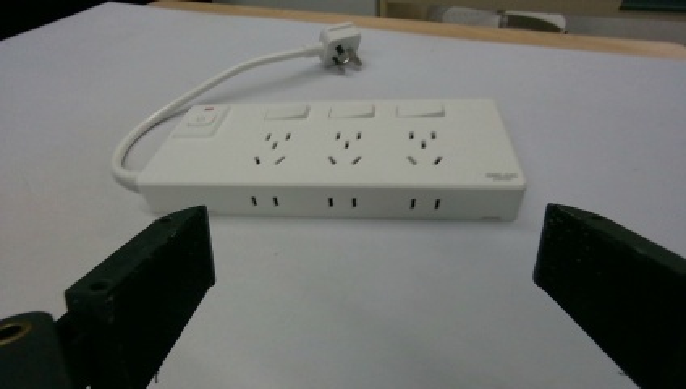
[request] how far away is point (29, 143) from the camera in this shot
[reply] approx. 290 millimeters
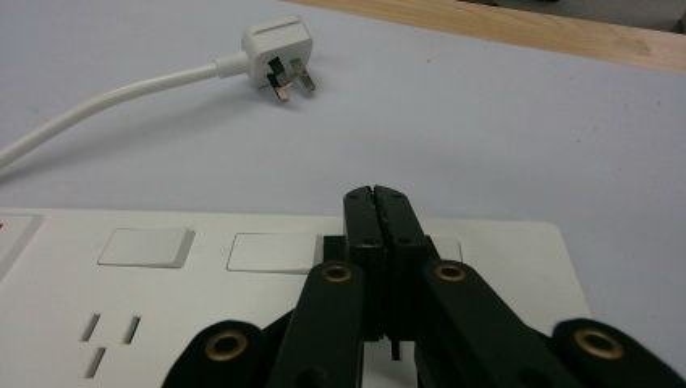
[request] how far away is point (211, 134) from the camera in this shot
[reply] approx. 188 millimeters
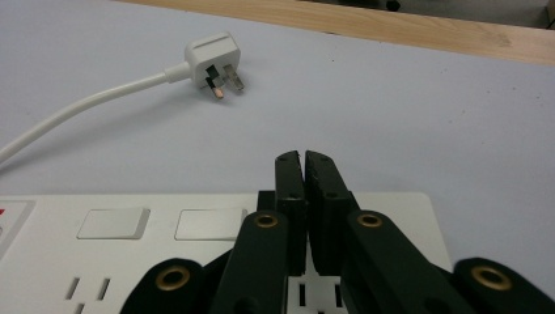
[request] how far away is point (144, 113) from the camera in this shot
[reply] approx. 206 millimeters
